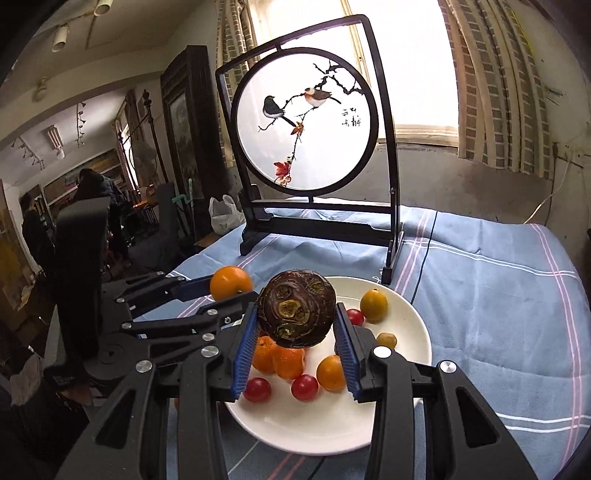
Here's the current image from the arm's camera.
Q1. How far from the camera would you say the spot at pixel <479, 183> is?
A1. Approximately 72.1 cm.

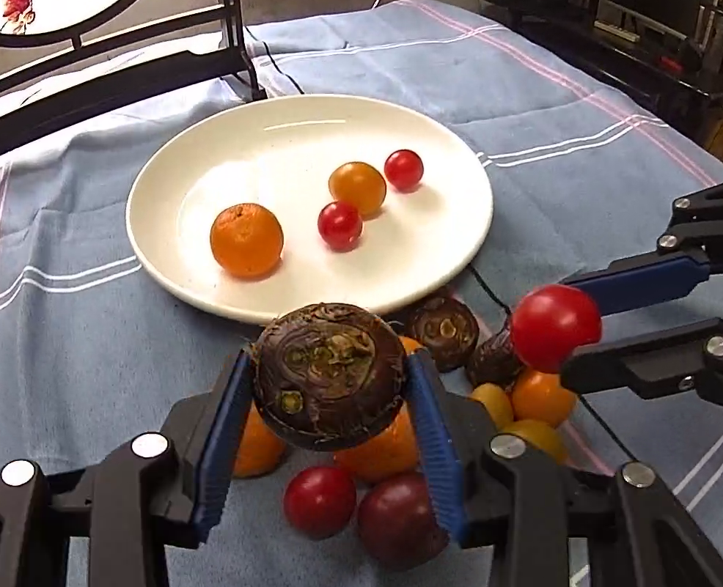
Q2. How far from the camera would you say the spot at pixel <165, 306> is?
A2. Approximately 26.6 cm.

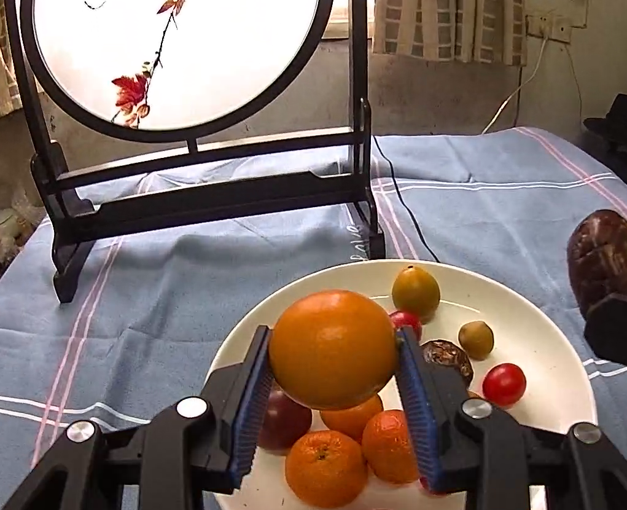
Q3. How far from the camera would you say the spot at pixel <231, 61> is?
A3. Approximately 31.4 cm.

